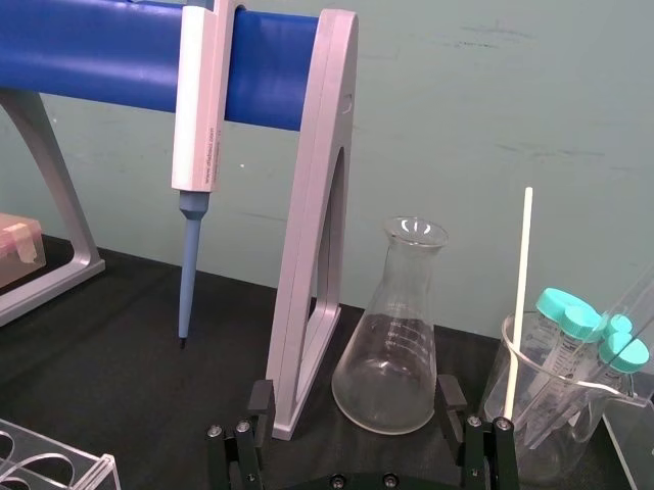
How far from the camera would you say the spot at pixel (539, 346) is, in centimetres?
Around 27 centimetres.
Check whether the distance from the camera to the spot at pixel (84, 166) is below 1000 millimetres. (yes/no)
Yes.
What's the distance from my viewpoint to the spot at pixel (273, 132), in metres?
Around 0.67 metres.
